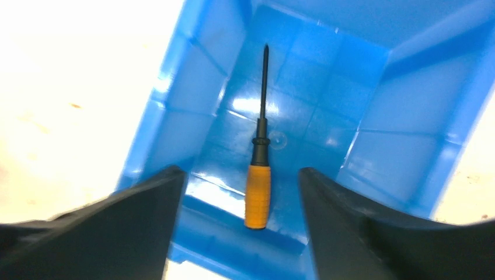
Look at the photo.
Query: Estimate the left/right move needed to align the gripper with the bin at [374, 117]. No need to be exact. Spell it out.
Result: One hundred eleven millimetres right
Query: Along the gripper's pointing direction, how far is the fingertip plane from the bin at [374, 117]? No need to be exact. Spell it out.
Result: Sixty-eight millimetres
